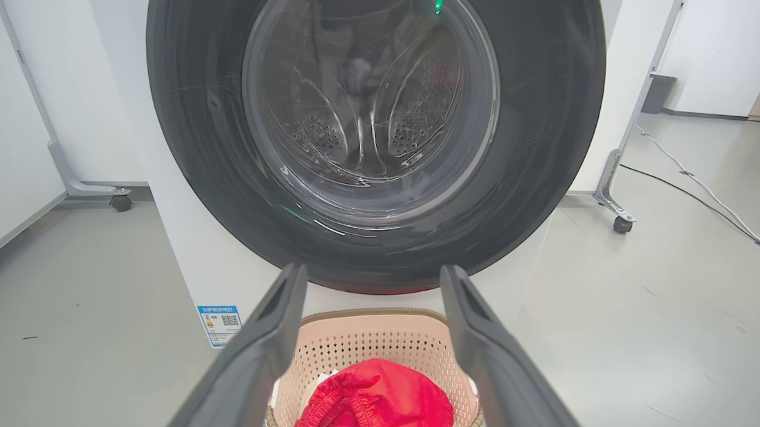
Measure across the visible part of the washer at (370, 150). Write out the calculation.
Physical size ~ 50.0 cm
Edges: (140, 150), (586, 150)
Size in pixels = 586 - 140 = 446 px
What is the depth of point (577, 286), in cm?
83.3
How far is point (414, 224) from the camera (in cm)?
44.9
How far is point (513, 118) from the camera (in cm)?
36.9
